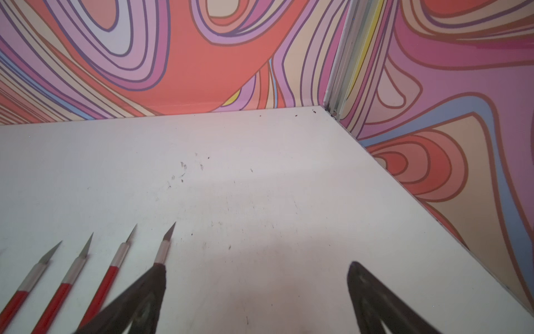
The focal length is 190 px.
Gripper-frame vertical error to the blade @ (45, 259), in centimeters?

down by 6.5

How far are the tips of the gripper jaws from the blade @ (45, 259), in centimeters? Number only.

22.1

